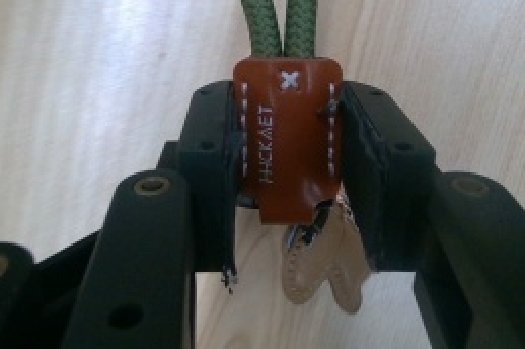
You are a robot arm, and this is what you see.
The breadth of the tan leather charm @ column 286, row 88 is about 21 mm.
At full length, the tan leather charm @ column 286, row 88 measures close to 39 mm.
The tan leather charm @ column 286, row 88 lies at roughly 99 mm from the camera.
